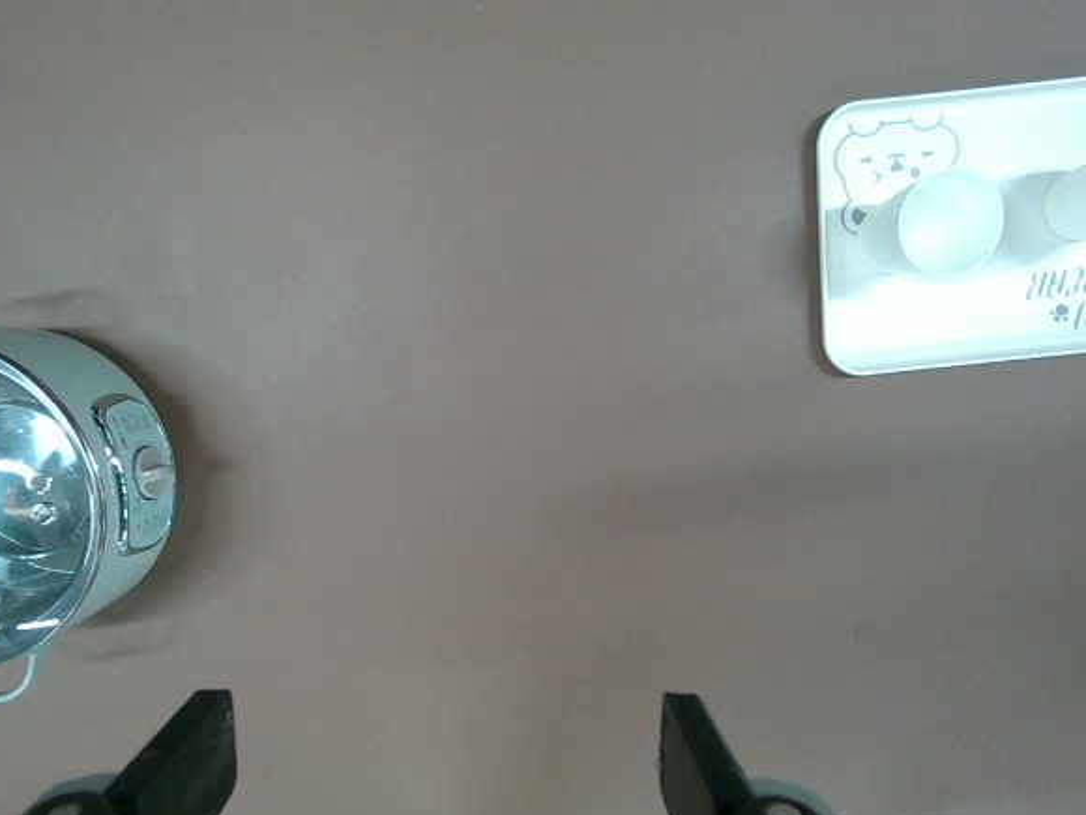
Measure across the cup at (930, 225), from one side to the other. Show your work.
Real size ≈ 7.2 cm
Opposite edges: (930, 177), (930, 274)
Size in the image = 274 - 177 = 97 px
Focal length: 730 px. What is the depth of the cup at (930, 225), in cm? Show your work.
Depth = focal length * real size / size in the image = 730 * 7.2 / 97 = 54.2 cm
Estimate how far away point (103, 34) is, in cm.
58.1
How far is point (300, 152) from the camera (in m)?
0.595
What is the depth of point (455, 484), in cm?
63.7
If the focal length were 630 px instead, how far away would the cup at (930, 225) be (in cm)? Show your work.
Depth = focal length * real size / size in the image = 630 * 7.2 / 97 = 46.8 cm
